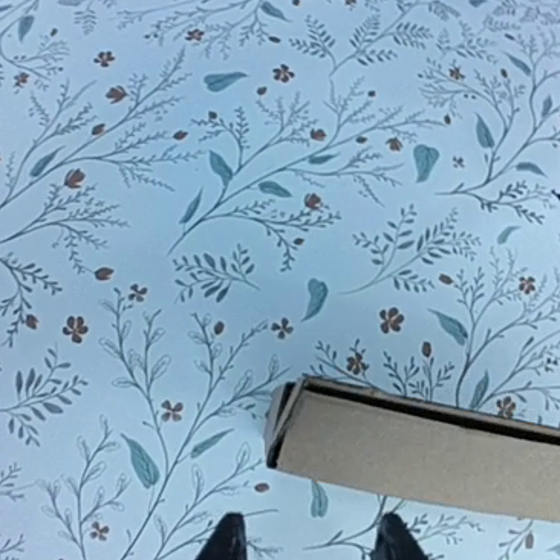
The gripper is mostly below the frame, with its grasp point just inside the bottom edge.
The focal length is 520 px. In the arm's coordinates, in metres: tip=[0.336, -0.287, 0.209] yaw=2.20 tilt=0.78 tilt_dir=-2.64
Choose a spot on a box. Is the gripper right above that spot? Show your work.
Box: at (380, 442)
Spot straight below the gripper: (266, 477)
Gap right in the image ≈ 0.034 m
Gap up in the image ≈ 0.020 m
Image right, in the arm's axes = (cos(yaw), sin(yaw)) = (cos(2.20), sin(2.20)) = (-0.589, 0.808)
Image up, in the arm's axes = (-sin(yaw), cos(yaw)) = (-0.808, -0.589)
Move = gap right × image right + gap up × image up = 0.034 × (-0.589, 0.808) + 0.020 × (-0.808, -0.589) = (-0.036, 0.016) m
Target = tip + move = (0.336, -0.287) + (-0.036, 0.016) = (0.300, -0.271) m
Length of the move = √((-0.036)² + 0.016²) = 0.039 m
Lined up (within 0.02 m)? 0.039 ≥ 0.02, so no
